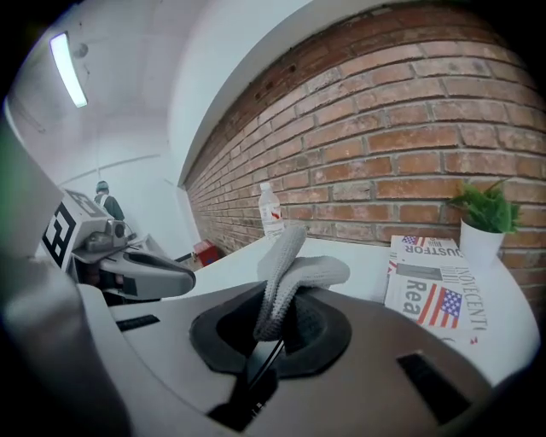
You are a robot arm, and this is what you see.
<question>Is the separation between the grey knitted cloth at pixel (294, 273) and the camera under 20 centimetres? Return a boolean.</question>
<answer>True</answer>
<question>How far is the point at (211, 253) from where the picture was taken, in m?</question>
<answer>1.218 metres.</answer>
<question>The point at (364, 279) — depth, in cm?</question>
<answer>22.0 centimetres.</answer>
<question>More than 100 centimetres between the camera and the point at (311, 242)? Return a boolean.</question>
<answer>False</answer>
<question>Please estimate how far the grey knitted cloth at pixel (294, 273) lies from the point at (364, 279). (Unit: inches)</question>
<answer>9.1 inches.</answer>
